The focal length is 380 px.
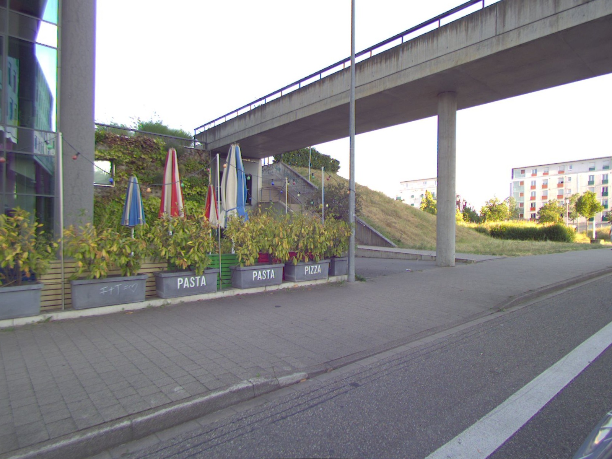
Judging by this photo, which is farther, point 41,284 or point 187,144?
point 187,144

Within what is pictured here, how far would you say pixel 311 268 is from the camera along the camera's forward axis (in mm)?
8329

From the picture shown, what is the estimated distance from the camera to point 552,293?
8045 millimetres

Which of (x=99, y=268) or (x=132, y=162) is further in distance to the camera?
(x=132, y=162)

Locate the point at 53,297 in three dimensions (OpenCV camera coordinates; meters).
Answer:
(-3.78, 0.98, 5.81)

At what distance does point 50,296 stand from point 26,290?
2.04 ft

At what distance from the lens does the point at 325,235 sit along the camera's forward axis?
327 inches

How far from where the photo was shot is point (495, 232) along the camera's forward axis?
37.0 meters

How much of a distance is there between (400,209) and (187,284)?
23.7 m

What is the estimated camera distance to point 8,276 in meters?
5.27

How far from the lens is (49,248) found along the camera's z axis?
17.4ft

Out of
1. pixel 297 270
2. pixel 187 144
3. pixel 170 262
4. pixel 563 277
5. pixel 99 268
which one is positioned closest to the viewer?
pixel 99 268

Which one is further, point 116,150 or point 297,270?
point 116,150

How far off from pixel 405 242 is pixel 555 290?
1250 cm

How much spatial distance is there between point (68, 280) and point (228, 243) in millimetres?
2646

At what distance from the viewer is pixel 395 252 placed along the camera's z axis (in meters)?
15.9

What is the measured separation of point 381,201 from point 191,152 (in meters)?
14.1

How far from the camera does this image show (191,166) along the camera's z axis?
825 inches

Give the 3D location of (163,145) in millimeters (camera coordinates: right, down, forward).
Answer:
(-7435, -4243, 19987)

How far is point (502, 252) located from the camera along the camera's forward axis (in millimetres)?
16615

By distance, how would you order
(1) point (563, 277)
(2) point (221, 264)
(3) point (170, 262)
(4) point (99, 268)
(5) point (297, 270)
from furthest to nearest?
1. (1) point (563, 277)
2. (5) point (297, 270)
3. (2) point (221, 264)
4. (3) point (170, 262)
5. (4) point (99, 268)

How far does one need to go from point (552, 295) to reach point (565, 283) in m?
1.46

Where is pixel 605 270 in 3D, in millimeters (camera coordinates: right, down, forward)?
(9162, 1209, 11394)
